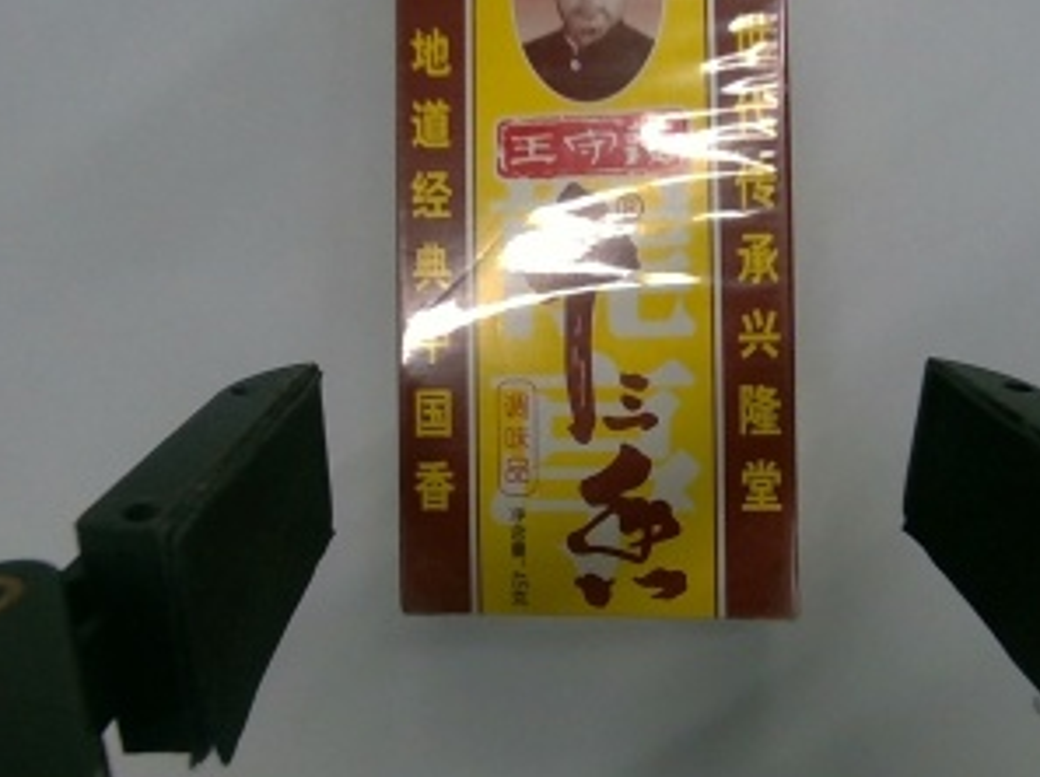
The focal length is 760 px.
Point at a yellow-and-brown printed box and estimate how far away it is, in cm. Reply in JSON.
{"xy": [597, 453], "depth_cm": 11.1}
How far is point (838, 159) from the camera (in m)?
0.132
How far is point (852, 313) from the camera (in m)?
0.131
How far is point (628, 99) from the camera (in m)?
0.112
